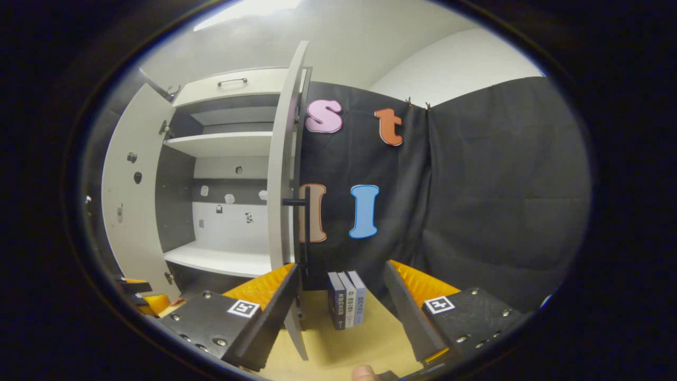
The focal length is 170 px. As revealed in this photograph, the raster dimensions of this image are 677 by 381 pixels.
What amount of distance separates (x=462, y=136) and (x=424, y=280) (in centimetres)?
85.2

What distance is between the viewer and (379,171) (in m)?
0.810

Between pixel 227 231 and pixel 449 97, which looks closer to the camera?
pixel 227 231

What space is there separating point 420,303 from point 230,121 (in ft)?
2.682

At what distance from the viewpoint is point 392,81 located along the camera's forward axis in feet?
4.546

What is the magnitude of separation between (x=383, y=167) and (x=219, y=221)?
2.677 ft

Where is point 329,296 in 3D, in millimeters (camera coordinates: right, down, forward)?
(-38, 445, 539)

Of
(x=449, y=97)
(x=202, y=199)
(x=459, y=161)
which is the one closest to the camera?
(x=202, y=199)

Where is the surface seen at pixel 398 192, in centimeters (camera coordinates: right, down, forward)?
(29.7, -0.7, 82.0)

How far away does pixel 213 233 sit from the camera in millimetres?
567

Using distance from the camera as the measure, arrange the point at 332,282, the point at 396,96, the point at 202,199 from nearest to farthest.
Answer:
the point at 332,282, the point at 202,199, the point at 396,96

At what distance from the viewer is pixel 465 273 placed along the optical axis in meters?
0.511

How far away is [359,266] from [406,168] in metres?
0.632

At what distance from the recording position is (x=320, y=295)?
704 millimetres

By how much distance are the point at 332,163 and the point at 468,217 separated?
672 mm

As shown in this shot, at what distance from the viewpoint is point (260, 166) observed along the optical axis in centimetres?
63.4

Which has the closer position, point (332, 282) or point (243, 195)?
point (332, 282)

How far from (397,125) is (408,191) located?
0.422m

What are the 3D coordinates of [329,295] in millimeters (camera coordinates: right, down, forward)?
(-35, 427, 526)

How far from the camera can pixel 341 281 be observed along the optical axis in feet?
1.625

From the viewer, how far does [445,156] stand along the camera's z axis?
738 mm

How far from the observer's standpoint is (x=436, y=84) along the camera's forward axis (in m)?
0.859
